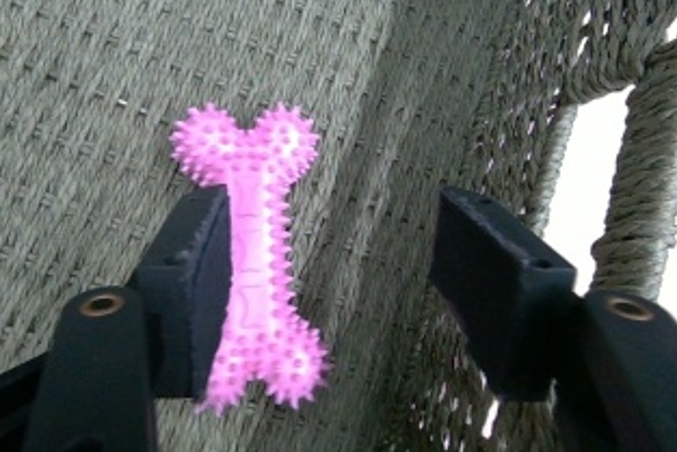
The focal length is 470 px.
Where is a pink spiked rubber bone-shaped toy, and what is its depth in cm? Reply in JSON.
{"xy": [251, 161], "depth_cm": 18.1}
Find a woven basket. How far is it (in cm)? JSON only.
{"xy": [33, 46], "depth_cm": 20.3}
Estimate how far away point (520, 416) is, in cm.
10.5
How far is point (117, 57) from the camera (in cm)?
20.8
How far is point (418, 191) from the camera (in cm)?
21.9
